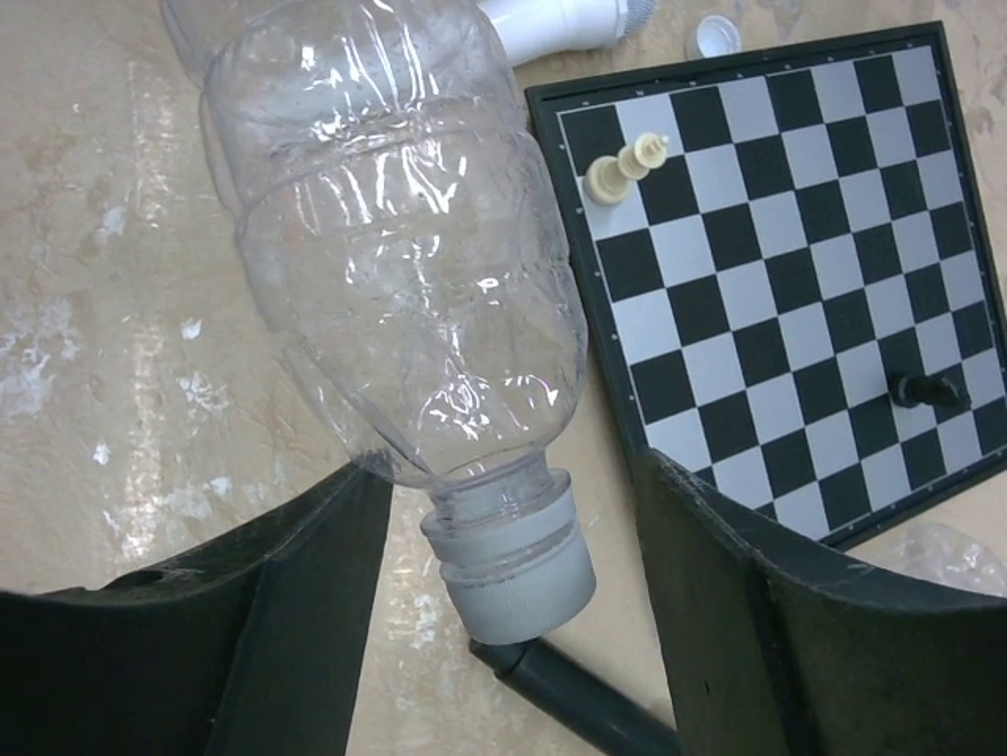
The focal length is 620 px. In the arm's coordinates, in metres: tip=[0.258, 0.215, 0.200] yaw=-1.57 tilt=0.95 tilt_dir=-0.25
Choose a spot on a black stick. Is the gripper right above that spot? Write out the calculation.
Black stick: pixel (590, 704)
Going straight down, the gripper lands at: (510, 462)
Offset right in the image ≈ 0.098 m
Offset up in the image ≈ -0.145 m
Image right, in the arm's axes = (cos(yaw), sin(yaw)) = (cos(-1.57), sin(-1.57)) = (0.001, -1.000)
Image up, in the arm's axes = (-sin(yaw), cos(yaw)) = (1.000, 0.001)
Move = offset right × image right + offset up × image up = 0.098 × (0.001, -1.000) + (-0.145) × (1.000, 0.001) = (-0.145, -0.098) m
New position = tip + move = (0.258, 0.215) + (-0.145, -0.098) = (0.113, 0.117) m
Length of the move = √((-0.145)² + (-0.098)²) = 0.175 m
Lined up (within 0.02 m)? 0.175 ≥ 0.02, so no
